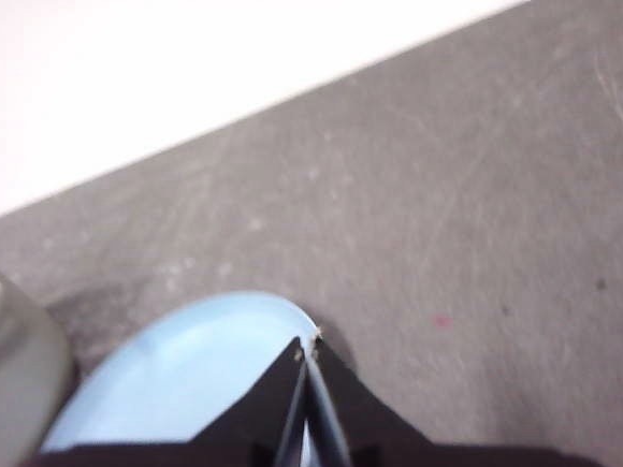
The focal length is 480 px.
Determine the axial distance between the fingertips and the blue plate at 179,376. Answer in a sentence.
Along where the gripper points, the separation between its tips and the blue plate at 179,376 is 18.3 centimeters.
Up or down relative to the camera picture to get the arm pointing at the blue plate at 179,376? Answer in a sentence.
The gripper, to aim squarely at the blue plate at 179,376, must move in the image down.
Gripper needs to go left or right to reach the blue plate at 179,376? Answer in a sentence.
Compared with the jaws, the blue plate at 179,376 is off to the left.
